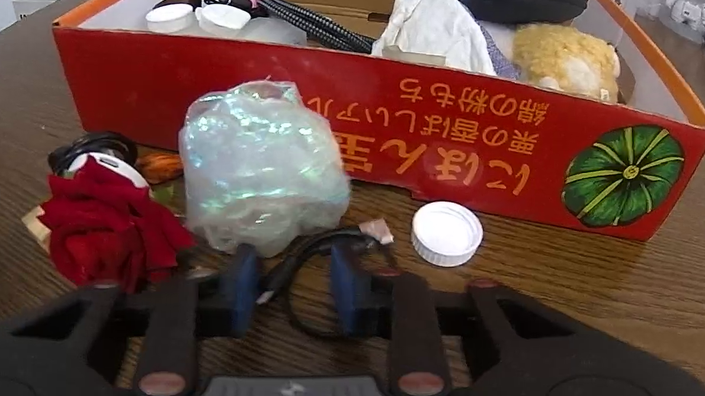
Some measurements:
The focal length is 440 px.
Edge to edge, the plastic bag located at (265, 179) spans 5cm.
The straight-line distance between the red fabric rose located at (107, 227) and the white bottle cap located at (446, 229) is 13cm.
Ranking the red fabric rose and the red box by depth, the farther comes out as the red box.
